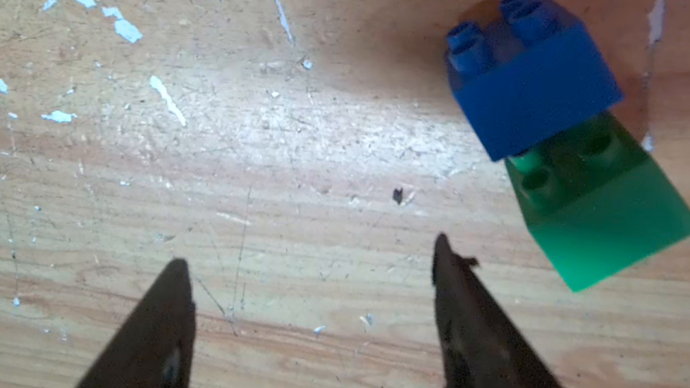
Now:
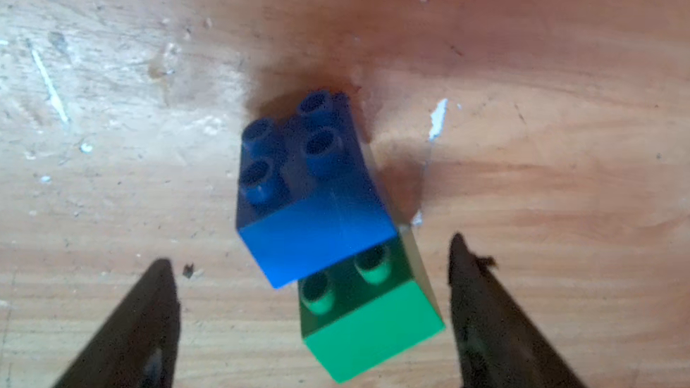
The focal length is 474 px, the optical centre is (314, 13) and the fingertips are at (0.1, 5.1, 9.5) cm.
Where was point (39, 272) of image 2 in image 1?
[268, 189]
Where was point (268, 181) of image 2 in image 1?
[475, 50]
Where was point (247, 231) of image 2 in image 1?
[464, 92]
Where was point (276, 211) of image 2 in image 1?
[486, 73]
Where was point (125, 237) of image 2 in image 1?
[340, 156]
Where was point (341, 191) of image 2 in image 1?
[552, 50]
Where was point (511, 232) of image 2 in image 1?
out of view
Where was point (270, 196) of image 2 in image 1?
[478, 65]
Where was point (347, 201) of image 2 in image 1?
[559, 58]
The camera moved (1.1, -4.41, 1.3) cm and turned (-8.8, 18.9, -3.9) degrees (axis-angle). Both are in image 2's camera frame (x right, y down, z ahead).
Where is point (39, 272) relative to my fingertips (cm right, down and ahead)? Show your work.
Same point in image 1: (268, 189)
Lens distortion: small
Without the rotation = (268, 189) rotated by (8.8, -18.9, 3.9) degrees = (94, 113)
Shift in y = 113 - 272 = -159 px
Pixels from centre = 113 - 13 = 100 px
Depth = (focal length * move down - pixels from centre * move ahead) / shift = (474 * (-4.41) - 100 * 1.3) / (-159) = (-2090.34 - 130) / (-159) = -2220.34 / (-159) = 14.0 cm
Right of the camera ~ -8.1 cm
Down from the camera ~ 7.2 cm
From the fingertips = (right, down, depth) - fingertips = (-8.1, 7.2, 14.0) - (0.1, 5.1, 9.5) = (-8.2, 2.1, 4.5) cm
Between the fingers? no
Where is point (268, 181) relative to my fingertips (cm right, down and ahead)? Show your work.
Same point in image 1: (475, 50)
Lens distortion: small
Without the rotation = (475, 50) rotated by (8.8, -18.9, 3.9) degrees = (312, -18)
Shift in y = -18 - 181 = -199 px
Pixels from centre = -18 - 13 = -31 px
Depth = (focal length * move down - pixels from centre * move ahead) / shift = (474 * (-4.41) - (-31) * 1.3) / (-199) = (-2090.34 - (-40.3)) / (-199) = -2050.04 / (-199) = 10.3 cm
Right of the camera ~ -1.0 cm
Down from the camera ~ 3.4 cm
From the fingertips = (right, down, depth) - fingertips = (-1.0, 3.4, 10.3) - (0.1, 5.1, 9.5) = (-1.1, -1.7, 0.8) cm
Between the fingers? maybe
